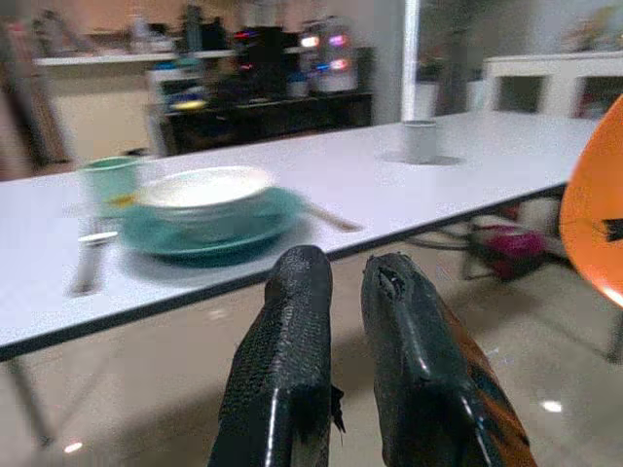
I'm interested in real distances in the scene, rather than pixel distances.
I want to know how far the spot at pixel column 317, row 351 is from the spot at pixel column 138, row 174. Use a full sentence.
A straight line from the spot at pixel column 317, row 351 to the spot at pixel column 138, row 174 would be 57.9 cm long.

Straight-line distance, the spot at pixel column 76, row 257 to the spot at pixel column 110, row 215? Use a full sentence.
A straight line from the spot at pixel column 76, row 257 to the spot at pixel column 110, row 215 would be 10.2 cm long.

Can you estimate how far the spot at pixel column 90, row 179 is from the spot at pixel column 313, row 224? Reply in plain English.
Straight-line distance, the spot at pixel column 313, row 224 to the spot at pixel column 90, row 179: 30.2 cm.

